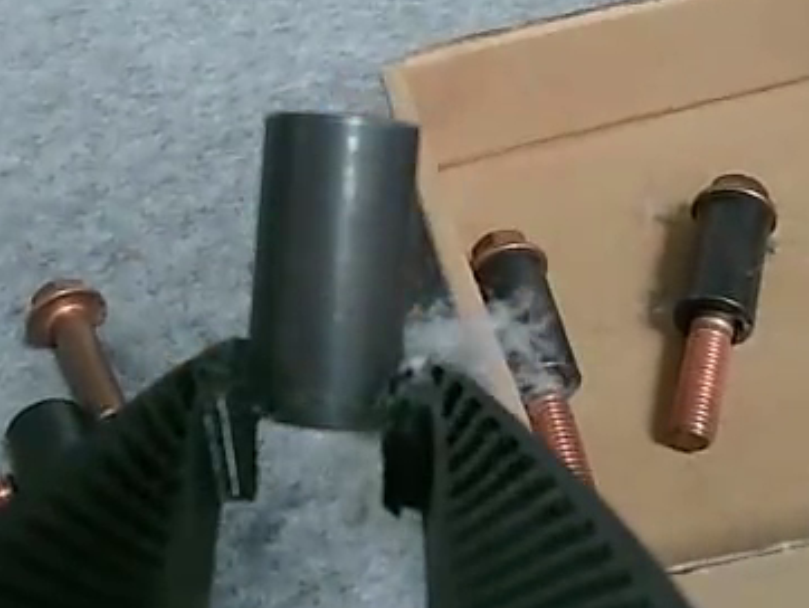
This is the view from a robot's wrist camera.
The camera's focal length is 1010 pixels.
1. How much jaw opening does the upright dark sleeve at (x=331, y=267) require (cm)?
It's about 1.9 cm across.
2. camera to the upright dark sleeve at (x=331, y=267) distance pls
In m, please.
Estimated at 0.123 m.
